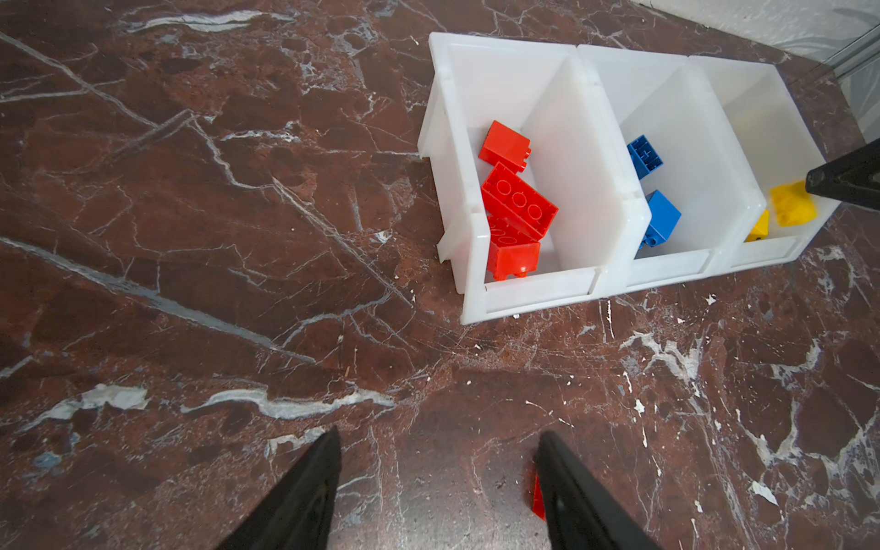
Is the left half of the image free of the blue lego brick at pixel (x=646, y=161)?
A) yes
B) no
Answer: A)
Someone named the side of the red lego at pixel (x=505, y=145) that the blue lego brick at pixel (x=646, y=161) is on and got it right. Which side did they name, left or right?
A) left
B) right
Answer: B)
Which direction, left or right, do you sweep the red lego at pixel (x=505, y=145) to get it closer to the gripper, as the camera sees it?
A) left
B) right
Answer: A)
